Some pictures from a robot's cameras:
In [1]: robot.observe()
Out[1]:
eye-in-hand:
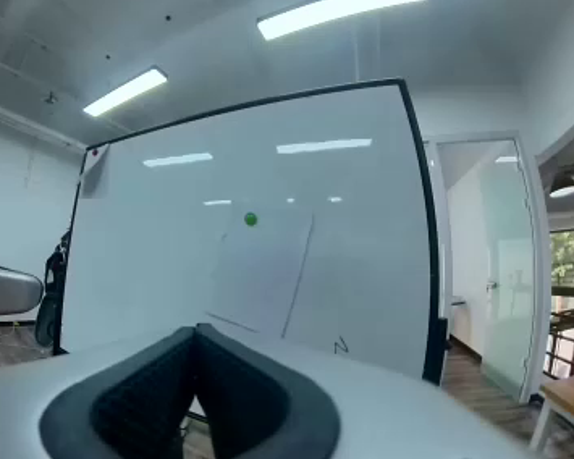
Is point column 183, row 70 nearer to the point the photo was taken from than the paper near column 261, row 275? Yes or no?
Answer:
no
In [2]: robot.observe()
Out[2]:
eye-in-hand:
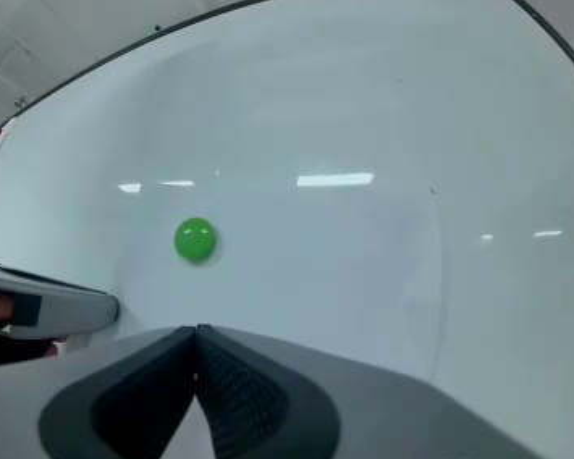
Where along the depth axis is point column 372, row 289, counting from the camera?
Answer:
0.5 feet
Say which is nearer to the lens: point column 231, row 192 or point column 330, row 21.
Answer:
point column 231, row 192
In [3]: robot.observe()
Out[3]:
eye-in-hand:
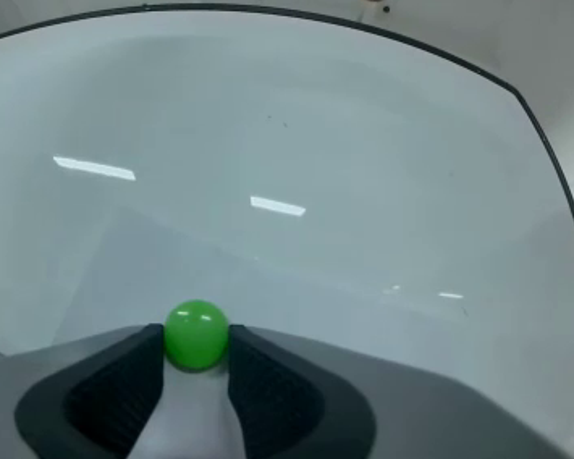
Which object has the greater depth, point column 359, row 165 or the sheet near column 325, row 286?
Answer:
point column 359, row 165
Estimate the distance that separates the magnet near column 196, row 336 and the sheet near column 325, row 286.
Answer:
0.2 feet
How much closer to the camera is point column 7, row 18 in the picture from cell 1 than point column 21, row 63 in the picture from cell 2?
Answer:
1.5 feet
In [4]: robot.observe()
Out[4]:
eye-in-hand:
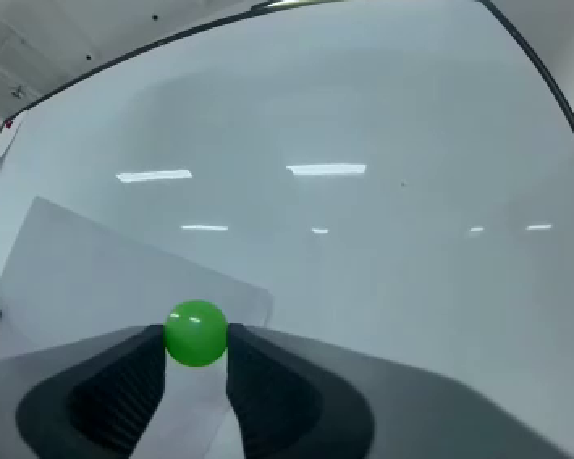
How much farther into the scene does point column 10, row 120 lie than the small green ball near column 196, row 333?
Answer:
0.8 feet
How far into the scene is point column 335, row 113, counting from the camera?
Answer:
0.8 feet
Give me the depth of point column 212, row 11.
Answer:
5.6 feet
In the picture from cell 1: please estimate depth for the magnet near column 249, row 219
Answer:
2.0 feet
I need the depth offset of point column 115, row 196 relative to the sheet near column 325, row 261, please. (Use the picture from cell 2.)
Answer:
0.1 feet
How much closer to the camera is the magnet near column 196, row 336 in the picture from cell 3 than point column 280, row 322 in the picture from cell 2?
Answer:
0.1 feet
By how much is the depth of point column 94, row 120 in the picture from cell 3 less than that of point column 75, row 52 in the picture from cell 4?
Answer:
4.9 feet
